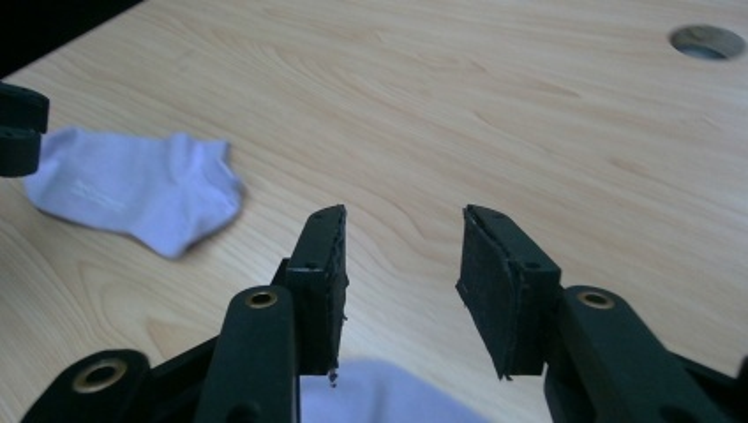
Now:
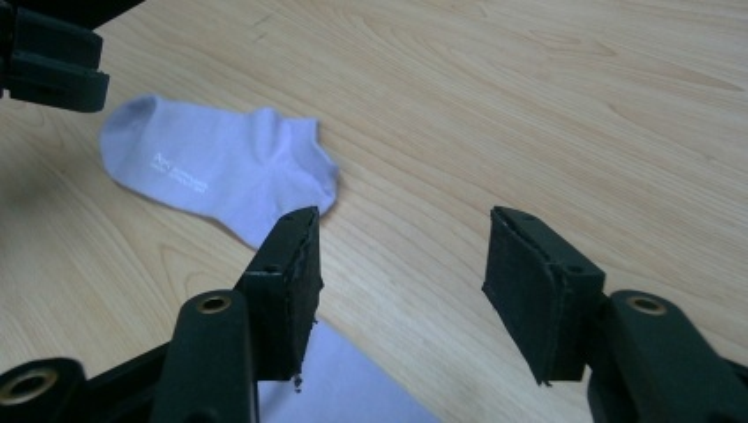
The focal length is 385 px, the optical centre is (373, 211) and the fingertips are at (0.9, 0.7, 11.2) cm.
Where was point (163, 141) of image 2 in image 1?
[84, 168]
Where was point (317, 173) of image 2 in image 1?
[223, 187]
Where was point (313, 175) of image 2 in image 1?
[219, 189]
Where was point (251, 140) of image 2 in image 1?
[166, 162]
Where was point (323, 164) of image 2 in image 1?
[227, 179]
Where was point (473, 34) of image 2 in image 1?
[370, 58]
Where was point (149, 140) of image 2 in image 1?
[70, 168]
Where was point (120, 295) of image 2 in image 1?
[39, 310]
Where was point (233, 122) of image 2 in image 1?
[151, 147]
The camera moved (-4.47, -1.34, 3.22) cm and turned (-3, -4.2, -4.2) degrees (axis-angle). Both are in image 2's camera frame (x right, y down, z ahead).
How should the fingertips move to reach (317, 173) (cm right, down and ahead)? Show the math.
In image 1: (223, 187)
Lens distortion: small
Corrected for the turn = (223, 187) rotated by (3, 4.2, 4.2) degrees = (257, 158)
Parallax in x = 257 - 317 = -60 px
Pixels from centre = 257 - 373 = -116 px
Depth = (focal length · move right - pixels from centre · move ahead) / parallax = (385 · (-4.47) - (-116) · 3.22) / (-60) = (-1720.95 - (-373.52)) / (-60) = -1347.43 / (-60) = 22.5 cm
Right of the camera = (x - centre x) · depth / focal length = (317 - 373) · 22.5 / 385 = -3.3 cm
Down from the camera = (y - centre y) · depth / focal length = (173 - 211) · 22.5 / 385 = -2.2 cm
From the fingertips = (right, down, depth) - fingertips = (-3.3, -2.2, 22.5) - (0.9, 0.7, 11.2) = (-4.2, -2.9, 11.3) cm
If I closed now, would that point be between the fingertips? no
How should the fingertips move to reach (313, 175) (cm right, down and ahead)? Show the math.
In image 1: (219, 189)
Lens distortion: small
Corrected for the turn = (219, 189) rotated by (3, 4.2, 4.2) degrees = (253, 160)
Parallax in x = 253 - 313 = -60 px
Pixels from centre = 253 - 373 = -120 px
Depth = (focal length · move right - pixels from centre · move ahead) / parallax = (385 · (-4.47) - (-120) · 3.22) / (-60) = (-1720.95 - (-386.4)) / (-60) = -1334.55 / (-60) = 22.2 cm
Right of the camera = (x - centre x) · depth / focal length = (313 - 373) · 22.2 / 385 = -3.5 cm
Down from the camera = (y - centre y) · depth / focal length = (175 - 211) · 22.2 / 385 = -2.1 cm
From the fingertips = (right, down, depth) - fingertips = (-3.5, -2.1, 22.2) - (0.9, 0.7, 11.2) = (-4.4, -2.8, 11.0) cm
If I closed now, would that point be between the fingertips? no
